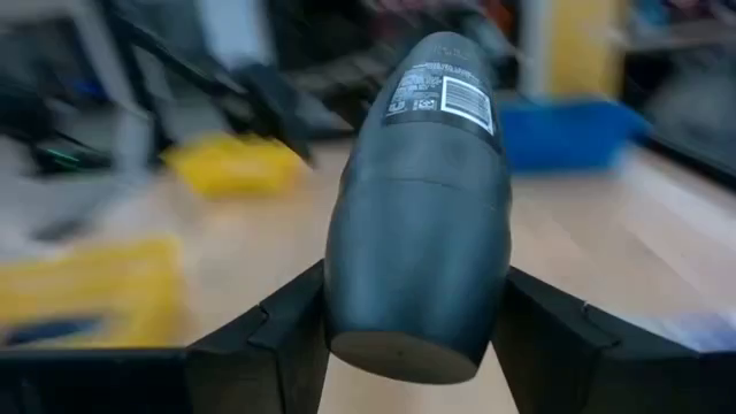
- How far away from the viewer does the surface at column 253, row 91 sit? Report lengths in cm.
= 23.3
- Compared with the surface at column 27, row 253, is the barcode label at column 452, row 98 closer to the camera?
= yes
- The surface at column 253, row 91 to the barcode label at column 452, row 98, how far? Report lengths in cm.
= 17.0
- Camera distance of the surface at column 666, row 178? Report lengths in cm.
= 37.8
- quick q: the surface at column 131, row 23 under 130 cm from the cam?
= yes
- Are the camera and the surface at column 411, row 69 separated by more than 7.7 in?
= no
